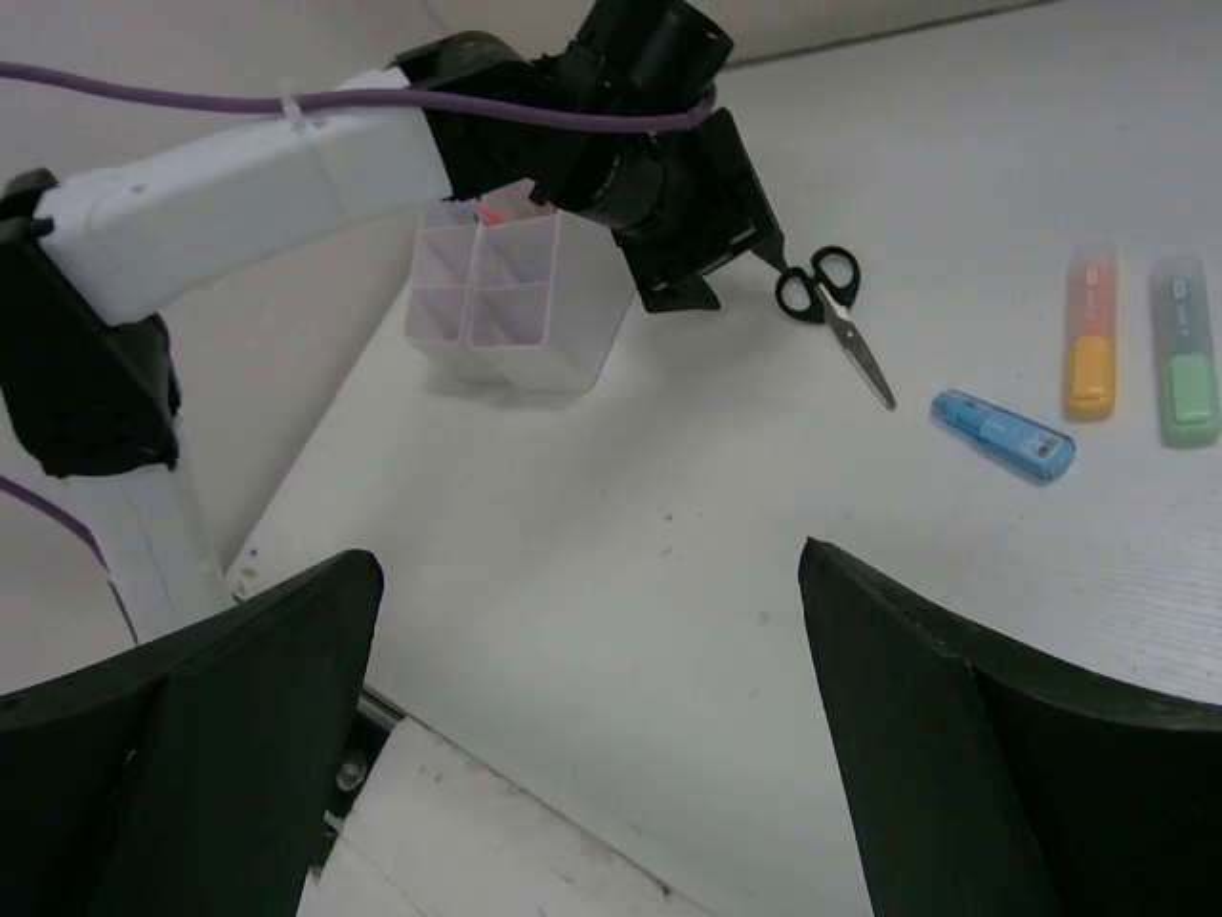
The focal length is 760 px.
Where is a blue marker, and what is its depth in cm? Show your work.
Pixel: (1016, 440)
Opposite edges: (931, 406), (1070, 465)
Span in pixels = sqrt((1070 - 931)^2 + (465 - 406)^2) = 151 px
True span: about 8.6 cm
Distance from the camera = focal length * true span / span in pixels = 760 * 8.6 / 151 = 43.3 cm
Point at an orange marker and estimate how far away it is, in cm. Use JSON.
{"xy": [1093, 272], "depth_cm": 44.5}
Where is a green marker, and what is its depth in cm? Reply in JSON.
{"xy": [1177, 285], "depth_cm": 41.5}
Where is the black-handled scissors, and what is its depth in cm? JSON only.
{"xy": [829, 300], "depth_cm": 55.0}
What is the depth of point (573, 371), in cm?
63.2
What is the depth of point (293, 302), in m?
0.874
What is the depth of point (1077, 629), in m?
0.370
